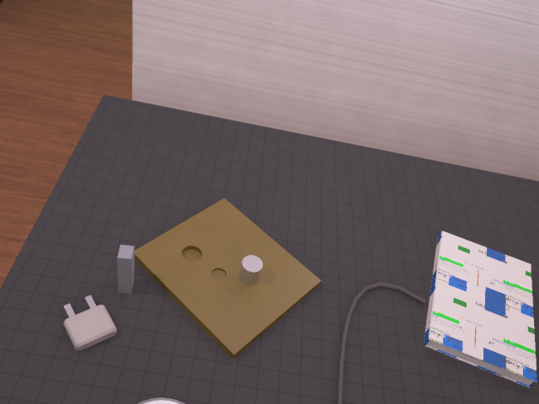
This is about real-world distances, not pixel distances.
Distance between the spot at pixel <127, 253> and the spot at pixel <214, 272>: 11.3 centimetres
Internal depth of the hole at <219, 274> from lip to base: 0.3 centimetres
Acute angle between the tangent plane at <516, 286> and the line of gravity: 90°
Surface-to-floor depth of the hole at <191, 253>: 0.7 centimetres
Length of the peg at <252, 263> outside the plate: 2.5 centimetres
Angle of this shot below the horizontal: 44°
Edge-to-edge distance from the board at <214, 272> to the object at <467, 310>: 13.4 centimetres
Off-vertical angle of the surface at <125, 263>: 0°
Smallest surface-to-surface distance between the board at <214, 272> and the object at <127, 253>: 1.8 centimetres
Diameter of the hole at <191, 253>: 2.4 centimetres
